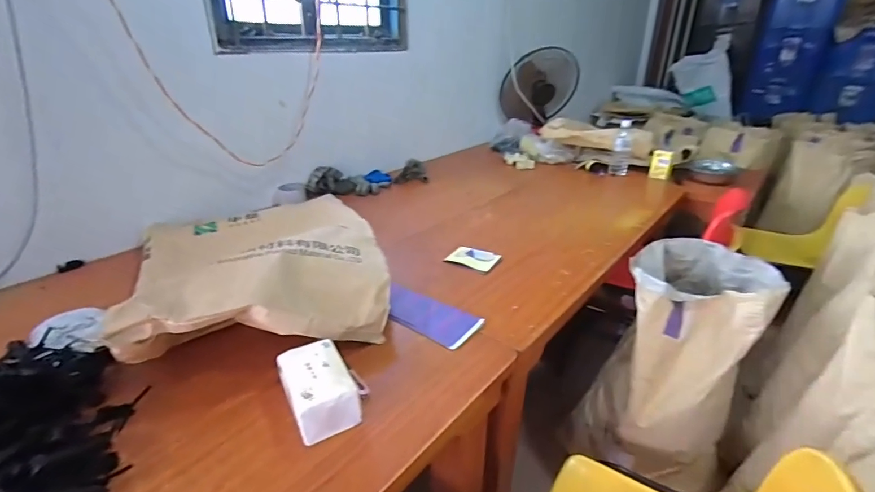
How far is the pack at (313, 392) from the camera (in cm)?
66.5
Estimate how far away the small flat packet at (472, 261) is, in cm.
111.4
